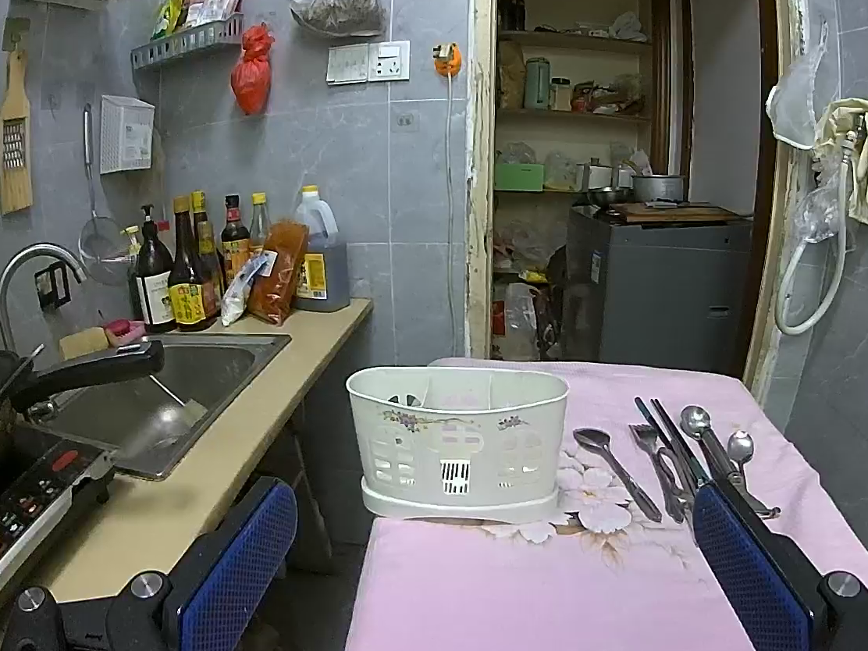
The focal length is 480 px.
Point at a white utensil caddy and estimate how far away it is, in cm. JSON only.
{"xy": [458, 441], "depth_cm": 37.7}
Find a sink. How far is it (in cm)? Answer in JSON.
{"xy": [166, 388], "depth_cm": 70.3}
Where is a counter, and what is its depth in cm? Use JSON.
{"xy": [136, 528], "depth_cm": 34.0}
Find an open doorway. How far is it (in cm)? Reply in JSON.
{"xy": [620, 153], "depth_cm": 207.3}
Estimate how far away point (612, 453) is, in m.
0.515
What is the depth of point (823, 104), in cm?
78.4
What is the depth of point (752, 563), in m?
0.077
